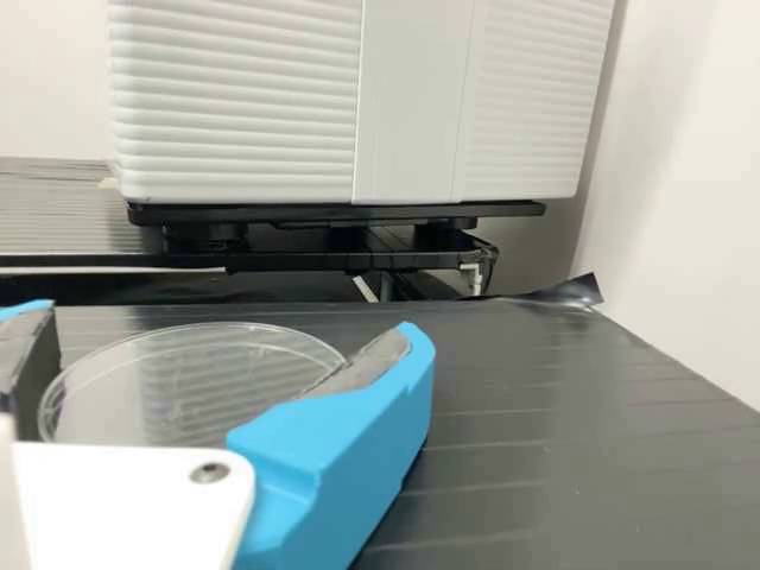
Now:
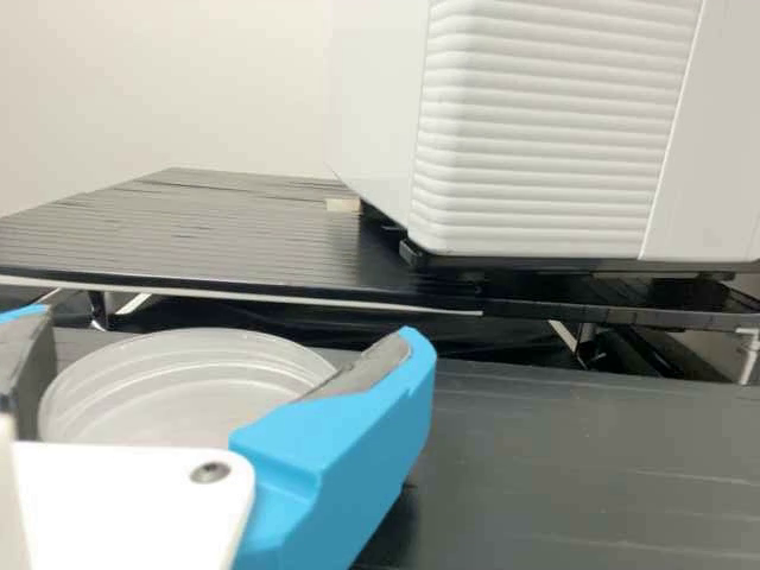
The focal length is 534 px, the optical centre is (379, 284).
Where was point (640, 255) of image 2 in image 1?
[353, 199]
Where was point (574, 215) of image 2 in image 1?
[278, 160]
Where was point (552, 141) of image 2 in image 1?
[241, 84]
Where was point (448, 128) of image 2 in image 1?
[121, 67]
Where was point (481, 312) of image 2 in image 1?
[224, 268]
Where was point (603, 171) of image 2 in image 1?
[300, 116]
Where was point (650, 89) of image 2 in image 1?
[331, 35]
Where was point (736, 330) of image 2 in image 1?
[460, 267]
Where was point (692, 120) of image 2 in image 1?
[378, 67]
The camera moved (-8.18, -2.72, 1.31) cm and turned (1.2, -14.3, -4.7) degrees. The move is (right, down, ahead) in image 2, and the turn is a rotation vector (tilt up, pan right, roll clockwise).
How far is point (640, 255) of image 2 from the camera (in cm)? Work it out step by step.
Same point in image 1: (353, 199)
Lens distortion: small
Without the rotation = (353, 199) rotated by (-1.2, 14.3, 4.7) degrees = (494, 213)
Parallax in x = 494 - 640 = -146 px
Pixels from centre = 494 - 379 = 115 px
Depth = (focal length × move right - pixels from centre × move ahead) / parallax = (534 × (-8.18) - 115 × 1.31) / (-146) = (-4368.12 - 150.65) / (-146) = -4518.77 / (-146) = 31.0 cm
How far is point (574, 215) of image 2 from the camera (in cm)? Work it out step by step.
Same point in image 1: (278, 160)
Lens distortion: small
Without the rotation = (278, 160) rotated by (-1.2, 14.3, 4.7) degrees = (422, 171)
Parallax in x = 422 - 574 = -152 px
Pixels from centre = 422 - 379 = 43 px
Depth = (focal length × move right - pixels from centre × move ahead) / parallax = (534 × (-8.18) - 43 × 1.31) / (-152) = (-4368.12 - 56.33) / (-152) = -4424.45 / (-152) = 29.1 cm
